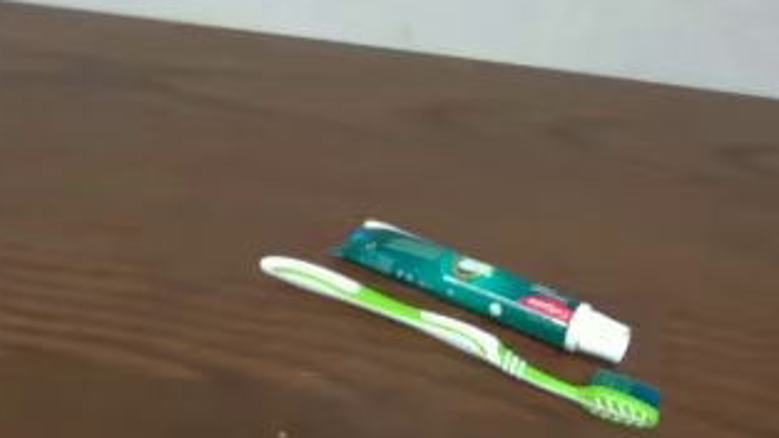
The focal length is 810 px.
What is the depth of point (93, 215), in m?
0.399
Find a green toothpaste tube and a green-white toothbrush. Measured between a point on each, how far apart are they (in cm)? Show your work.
Green toothpaste tube: pixel (523, 304), depth ≈ 35.1 cm
Green-white toothbrush: pixel (618, 399), depth ≈ 32.4 cm
Gap in the image plane ≈ 5.0 cm
Depth gap = 35.1 − 32.4 = 2.7 cm
Straight-line distance = √(gap in the image plane² + depth gap²) = √(5.0² + 2.7²) = 5.7 cm
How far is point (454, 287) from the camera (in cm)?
36.3
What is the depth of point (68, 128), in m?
0.468
